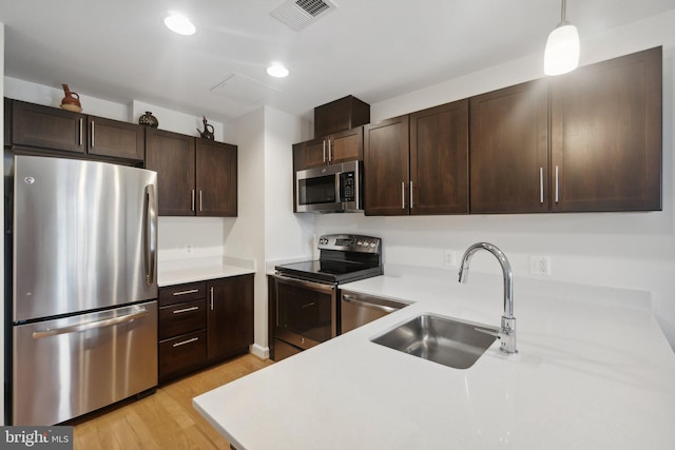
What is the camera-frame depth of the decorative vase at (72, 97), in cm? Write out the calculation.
Edge pixels: (67, 84), (67, 110)
Physical size across the view: about 19.7 cm
Size in the image = 110 - 84 = 26 px
Focal length: about 300 px
Depth = focal length * physical size / size in the image = 300 * 19.7 / 26 = 227.3 cm
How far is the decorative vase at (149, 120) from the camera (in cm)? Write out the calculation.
Edge pixels: (137, 121), (158, 121)
Physical size across the view: about 18.5 cm
Size in the image = 158 - 137 = 21 px
Depth = focal length * physical size / size in the image = 300 * 18.5 / 21 = 264.3 cm
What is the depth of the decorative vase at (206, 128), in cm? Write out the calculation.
Edge pixels: (204, 116), (204, 138)
Physical size across the view: about 23.1 cm
Size in the image = 138 - 116 = 22 px
Depth = focal length * physical size / size in the image = 300 * 23.1 / 22 = 315.0 cm
